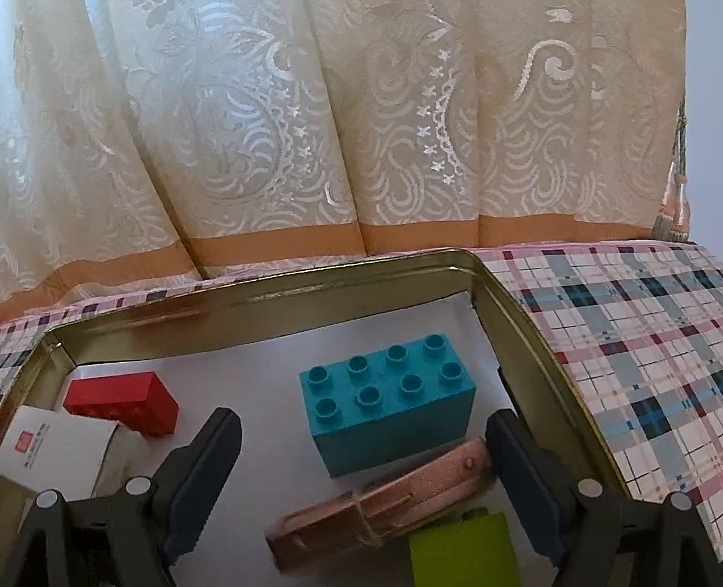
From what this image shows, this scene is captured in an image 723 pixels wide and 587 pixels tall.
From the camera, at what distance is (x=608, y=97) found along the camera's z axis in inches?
7.60

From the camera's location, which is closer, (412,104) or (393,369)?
(393,369)

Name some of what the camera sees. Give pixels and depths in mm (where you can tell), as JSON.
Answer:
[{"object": "gold tin tray", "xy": [533, 322]}, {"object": "lime brick", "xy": [466, 578], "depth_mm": 75}, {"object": "teal Duplo brick", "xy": [387, 398], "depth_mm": 126}, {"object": "pink tin box", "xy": [387, 503], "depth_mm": 91}]

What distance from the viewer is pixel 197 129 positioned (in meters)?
0.22

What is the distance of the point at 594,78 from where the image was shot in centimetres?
18.3

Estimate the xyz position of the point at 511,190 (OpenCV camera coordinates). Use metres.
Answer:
(0.116, -0.081, 0.254)

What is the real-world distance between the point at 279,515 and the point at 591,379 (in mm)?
177

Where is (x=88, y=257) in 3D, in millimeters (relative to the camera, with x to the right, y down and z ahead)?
(-276, -42, 283)

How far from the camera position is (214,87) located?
0.20 m

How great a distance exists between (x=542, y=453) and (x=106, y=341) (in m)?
0.24

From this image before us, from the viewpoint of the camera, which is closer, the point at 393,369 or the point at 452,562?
the point at 452,562

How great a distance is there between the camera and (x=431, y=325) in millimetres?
197

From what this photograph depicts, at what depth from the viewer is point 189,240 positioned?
28.6cm

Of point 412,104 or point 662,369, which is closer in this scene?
point 662,369

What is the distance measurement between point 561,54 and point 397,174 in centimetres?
15.5

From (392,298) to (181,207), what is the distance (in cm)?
19.4

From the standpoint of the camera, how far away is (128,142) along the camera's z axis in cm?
21.7

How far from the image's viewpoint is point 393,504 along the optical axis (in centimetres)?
9.1
